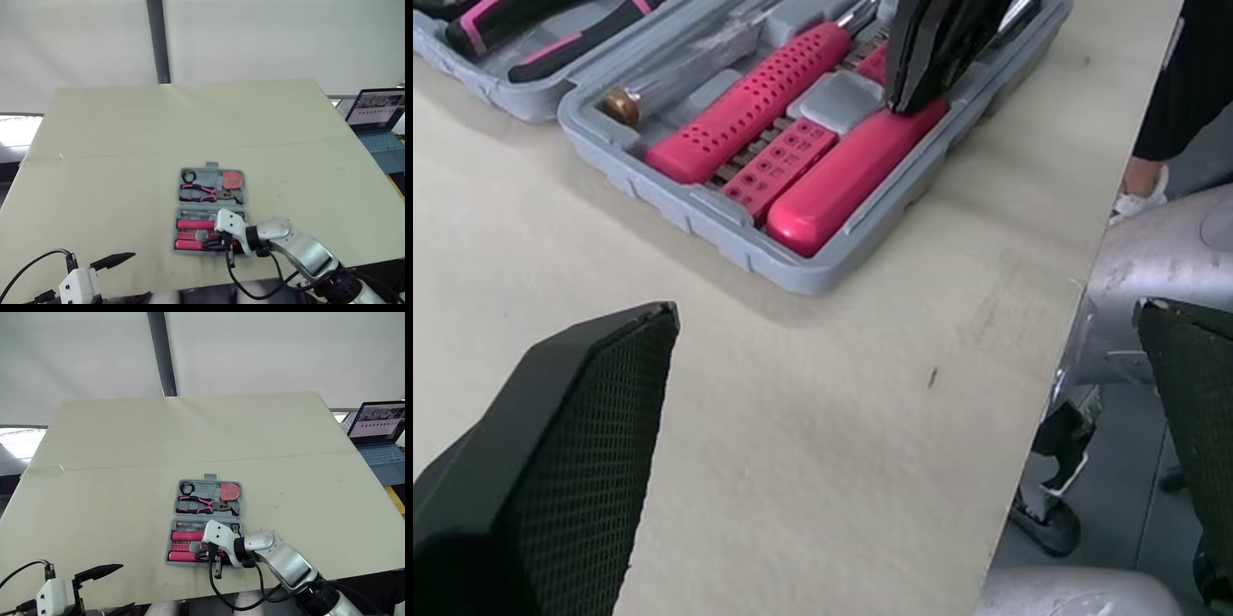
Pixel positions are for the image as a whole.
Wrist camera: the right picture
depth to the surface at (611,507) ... 79 mm.
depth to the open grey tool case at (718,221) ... 213 mm.
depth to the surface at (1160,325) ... 97 mm.
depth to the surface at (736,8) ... 279 mm.
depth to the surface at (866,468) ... 194 mm.
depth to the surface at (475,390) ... 203 mm.
